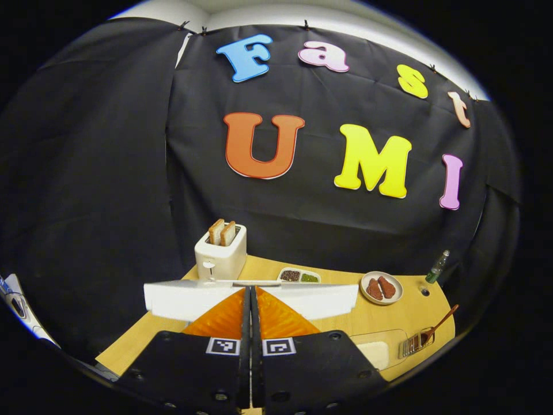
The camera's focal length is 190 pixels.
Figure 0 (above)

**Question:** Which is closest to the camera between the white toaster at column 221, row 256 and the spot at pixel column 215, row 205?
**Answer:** the white toaster at column 221, row 256

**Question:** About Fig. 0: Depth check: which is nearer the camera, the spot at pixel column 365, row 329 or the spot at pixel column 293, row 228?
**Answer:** the spot at pixel column 365, row 329

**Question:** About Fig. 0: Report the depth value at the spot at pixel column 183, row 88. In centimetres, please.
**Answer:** 54.2 cm

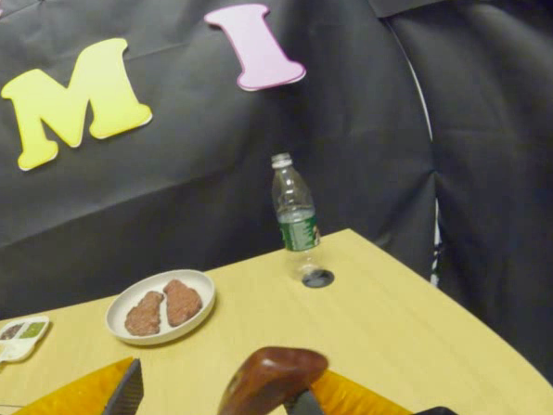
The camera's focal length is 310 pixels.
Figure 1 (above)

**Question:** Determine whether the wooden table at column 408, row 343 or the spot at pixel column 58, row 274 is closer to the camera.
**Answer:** the wooden table at column 408, row 343

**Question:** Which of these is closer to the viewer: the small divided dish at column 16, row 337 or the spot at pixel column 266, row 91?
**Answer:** the small divided dish at column 16, row 337

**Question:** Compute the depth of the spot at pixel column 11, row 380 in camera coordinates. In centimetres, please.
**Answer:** 26.3 cm

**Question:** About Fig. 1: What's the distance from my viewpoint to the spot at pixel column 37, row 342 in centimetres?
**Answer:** 37.9 cm

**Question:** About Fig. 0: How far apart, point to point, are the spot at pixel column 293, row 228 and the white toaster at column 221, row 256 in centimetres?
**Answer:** 34.1 cm

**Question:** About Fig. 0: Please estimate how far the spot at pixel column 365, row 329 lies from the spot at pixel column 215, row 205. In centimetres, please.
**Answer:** 70.3 cm

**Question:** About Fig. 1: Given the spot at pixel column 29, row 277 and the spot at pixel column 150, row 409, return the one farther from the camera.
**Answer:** the spot at pixel column 29, row 277

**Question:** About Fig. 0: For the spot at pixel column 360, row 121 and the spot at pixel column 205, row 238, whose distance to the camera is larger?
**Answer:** the spot at pixel column 360, row 121

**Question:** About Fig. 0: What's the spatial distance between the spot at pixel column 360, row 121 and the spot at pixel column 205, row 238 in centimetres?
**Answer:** 70.2 cm

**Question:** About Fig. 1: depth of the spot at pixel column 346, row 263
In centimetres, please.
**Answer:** 50.7 cm

